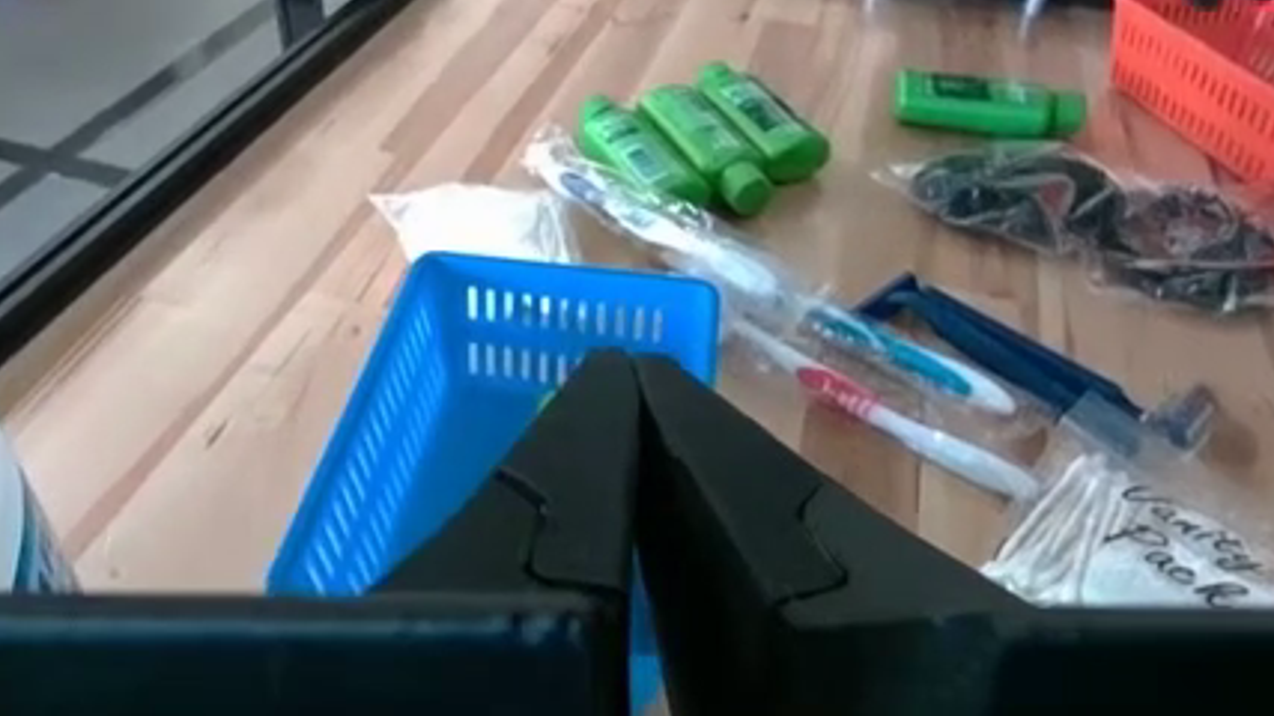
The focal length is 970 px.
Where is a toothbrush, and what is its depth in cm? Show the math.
Location: (830, 389)
Endpoints: (750, 345), (1030, 493)
Size in pixels = √((1030 − 750)² + (493 − 345)²) = 317 px
Physical size ≈ 11.4 cm
Depth = focal length × physical size / size in pixels = 970 × 11.4 / 317 = 34.9 cm
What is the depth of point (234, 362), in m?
0.407
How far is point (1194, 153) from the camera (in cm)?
52.5
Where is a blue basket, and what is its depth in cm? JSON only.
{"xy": [493, 326], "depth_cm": 37.3}
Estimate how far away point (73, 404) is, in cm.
38.9
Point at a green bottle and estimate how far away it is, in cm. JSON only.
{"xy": [792, 147], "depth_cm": 49.1}
